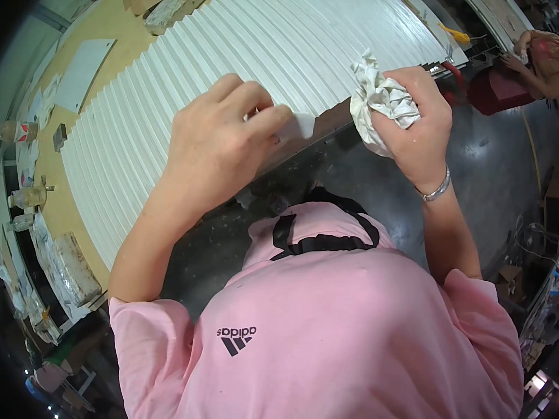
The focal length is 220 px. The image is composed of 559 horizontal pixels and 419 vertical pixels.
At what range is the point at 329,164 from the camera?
1.321 meters

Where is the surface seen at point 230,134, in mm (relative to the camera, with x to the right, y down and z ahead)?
(-34, -51, 139)

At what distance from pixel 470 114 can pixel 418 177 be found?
203.1cm

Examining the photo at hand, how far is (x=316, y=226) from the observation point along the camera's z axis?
357mm

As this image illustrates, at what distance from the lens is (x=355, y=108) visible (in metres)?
0.201

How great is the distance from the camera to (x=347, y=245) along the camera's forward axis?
31.0cm

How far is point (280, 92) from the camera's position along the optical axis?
0.781 feet

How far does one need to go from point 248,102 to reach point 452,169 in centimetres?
168.7

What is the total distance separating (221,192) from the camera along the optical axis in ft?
0.539

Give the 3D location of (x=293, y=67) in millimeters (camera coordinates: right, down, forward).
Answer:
(15, -182, 232)

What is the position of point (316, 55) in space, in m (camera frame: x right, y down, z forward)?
(0.045, -0.203, 0.228)

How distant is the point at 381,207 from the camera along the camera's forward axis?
135.7 centimetres

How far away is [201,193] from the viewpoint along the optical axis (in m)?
0.161

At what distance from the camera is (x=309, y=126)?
0.207 meters

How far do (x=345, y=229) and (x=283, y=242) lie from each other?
0.110m
